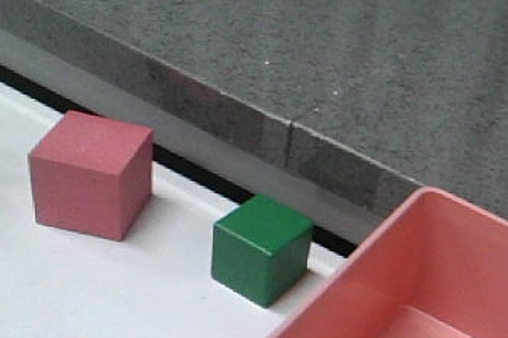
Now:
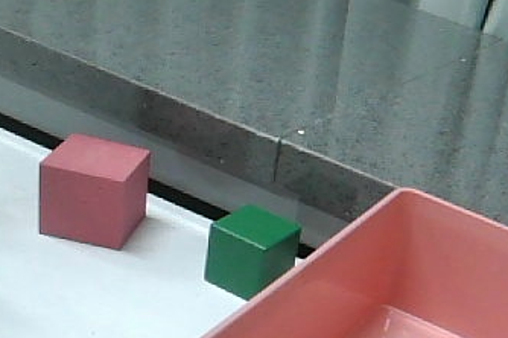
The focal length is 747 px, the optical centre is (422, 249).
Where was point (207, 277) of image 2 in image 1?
[214, 276]
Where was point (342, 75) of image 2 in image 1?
[372, 19]
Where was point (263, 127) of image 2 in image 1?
[275, 104]
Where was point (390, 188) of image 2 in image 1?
[412, 185]
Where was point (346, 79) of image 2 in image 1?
[375, 25]
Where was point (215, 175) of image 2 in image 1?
[225, 152]
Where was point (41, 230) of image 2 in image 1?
[38, 221]
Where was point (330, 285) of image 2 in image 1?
[334, 319]
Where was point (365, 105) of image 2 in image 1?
[394, 62]
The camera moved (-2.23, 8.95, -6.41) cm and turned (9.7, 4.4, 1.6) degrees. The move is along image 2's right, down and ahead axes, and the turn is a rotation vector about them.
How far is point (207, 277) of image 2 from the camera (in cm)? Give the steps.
Match in image 1: (214, 276)
Lens distortion: small
With the camera's turn undone = (214, 276) rotated by (-9.7, -4.4, -1.6) degrees = (148, 414)
Disparity in y = 414 - 277 = 137 px
Pixels from centre = 414 - 249 = 165 px
Depth = (focal length * move down - pixels from centre * move ahead) / disparity = (747 * 8.95 - 165 * (-6.41)) / 137 = (6685.65 - (-1057.65)) / 137 = 7743.3 / 137 = 56.5 cm
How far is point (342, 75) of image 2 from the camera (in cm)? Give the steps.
Match in image 1: (372, 19)
Lens distortion: small
With the camera's turn undone = (372, 19) rotated by (-9.7, -4.4, -1.6) degrees = (312, 153)
Disparity in y = 153 - 75 = 78 px
Pixels from centre = 153 - 249 = -96 px
Depth = (focal length * move down - pixels from centre * move ahead) / disparity = (747 * 8.95 - (-96) * (-6.41)) / 78 = (6685.65 - 615.36) / 78 = 6070.29 / 78 = 77.8 cm
